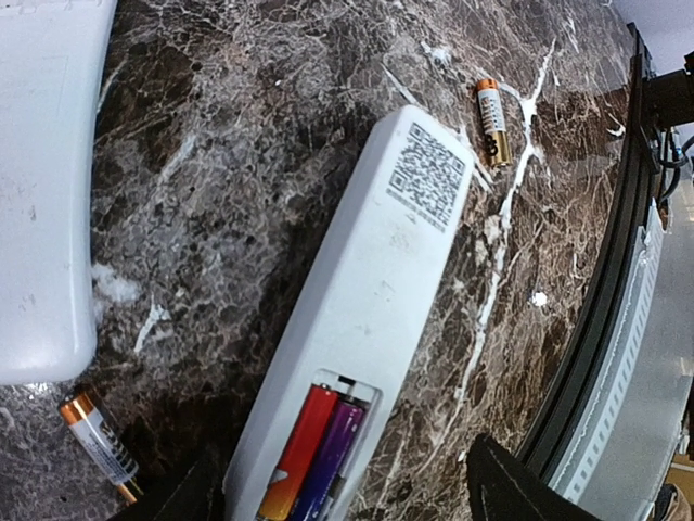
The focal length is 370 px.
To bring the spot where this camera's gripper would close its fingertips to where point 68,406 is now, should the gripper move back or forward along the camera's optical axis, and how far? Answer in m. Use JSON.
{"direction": "back", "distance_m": 0.018}

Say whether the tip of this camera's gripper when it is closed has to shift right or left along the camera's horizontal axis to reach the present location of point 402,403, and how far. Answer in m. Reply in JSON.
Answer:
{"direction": "right", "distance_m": 0.022}

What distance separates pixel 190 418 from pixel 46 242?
6.4 cm

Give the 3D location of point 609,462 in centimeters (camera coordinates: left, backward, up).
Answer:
(-23.3, -22.6, -17.2)

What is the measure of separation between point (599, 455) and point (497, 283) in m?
0.201

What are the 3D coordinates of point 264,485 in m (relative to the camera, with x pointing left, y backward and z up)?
(0.019, -0.084, -0.058)

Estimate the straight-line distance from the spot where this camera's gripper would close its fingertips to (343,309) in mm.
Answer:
42

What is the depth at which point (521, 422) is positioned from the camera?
0.166 metres

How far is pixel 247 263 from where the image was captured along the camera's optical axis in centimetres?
10.9

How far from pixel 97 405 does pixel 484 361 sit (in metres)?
0.150

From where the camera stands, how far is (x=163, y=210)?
0.321ft

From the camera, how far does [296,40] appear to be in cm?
11.8

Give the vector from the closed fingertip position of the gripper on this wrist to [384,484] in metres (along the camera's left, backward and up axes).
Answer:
(-0.016, -0.035, -0.033)

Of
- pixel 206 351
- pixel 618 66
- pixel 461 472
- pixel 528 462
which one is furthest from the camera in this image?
pixel 618 66

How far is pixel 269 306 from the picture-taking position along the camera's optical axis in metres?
0.111

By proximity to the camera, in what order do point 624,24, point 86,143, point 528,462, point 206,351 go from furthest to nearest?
1. point 624,24
2. point 528,462
3. point 206,351
4. point 86,143

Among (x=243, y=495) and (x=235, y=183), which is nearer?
(x=243, y=495)

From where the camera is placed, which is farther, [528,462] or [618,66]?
[618,66]

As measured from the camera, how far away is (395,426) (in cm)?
13.0

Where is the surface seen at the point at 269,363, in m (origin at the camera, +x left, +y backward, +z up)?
(0.021, -0.110, -0.031)

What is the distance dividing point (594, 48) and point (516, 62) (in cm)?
17.6

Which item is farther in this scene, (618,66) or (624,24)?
(624,24)

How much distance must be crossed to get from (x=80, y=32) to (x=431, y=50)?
14.0 cm

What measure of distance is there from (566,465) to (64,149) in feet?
0.965

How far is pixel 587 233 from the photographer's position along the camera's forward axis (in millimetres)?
203

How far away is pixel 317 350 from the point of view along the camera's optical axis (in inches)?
3.71

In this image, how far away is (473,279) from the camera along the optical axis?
15.0 cm
